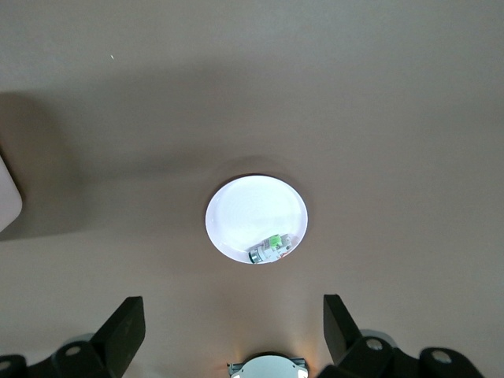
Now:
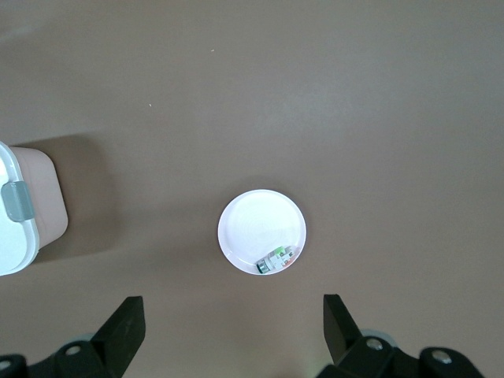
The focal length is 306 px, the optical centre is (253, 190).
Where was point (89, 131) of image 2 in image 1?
[30, 88]
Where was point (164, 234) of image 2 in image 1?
[141, 217]
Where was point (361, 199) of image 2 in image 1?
[376, 189]
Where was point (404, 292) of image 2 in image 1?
[403, 282]
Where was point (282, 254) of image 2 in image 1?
[278, 247]
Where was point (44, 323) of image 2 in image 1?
[13, 300]
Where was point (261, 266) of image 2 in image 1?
[253, 256]
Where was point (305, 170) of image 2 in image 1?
[314, 153]
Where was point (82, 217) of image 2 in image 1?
[39, 196]
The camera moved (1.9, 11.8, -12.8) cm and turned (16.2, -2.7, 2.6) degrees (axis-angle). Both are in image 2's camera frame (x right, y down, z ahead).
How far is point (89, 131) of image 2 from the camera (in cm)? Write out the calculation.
In image 1: (30, 88)
Lens distortion: small
Without the rotation = (30, 88) rotated by (-16.2, 2.7, -2.6) degrees = (59, 189)
Shift in y = 189 - 131 = 58 px
Pixels from centre = 189 - 190 = -1 px
Depth = (focal length * move down - pixels from centre * move ahead) / shift = (306 * 11.8 - (-1) * (-12.8)) / 58 = (3610.8 - 12.8) / 58 = 3598 / 58 = 62.0 cm
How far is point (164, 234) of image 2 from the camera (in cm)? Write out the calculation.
In image 1: (141, 217)
Lens distortion: small
Without the rotation = (141, 217) rotated by (-16.2, 2.7, -2.6) degrees = (153, 313)
Shift in y = 313 - 234 = 79 px
Pixels from centre = 313 - 190 = 123 px
Depth = (focal length * move down - pixels from centre * move ahead) / shift = (306 * 11.8 - 123 * (-12.8)) / 79 = (3610.8 - (-1574.4)) / 79 = 5185.2 / 79 = 65.6 cm
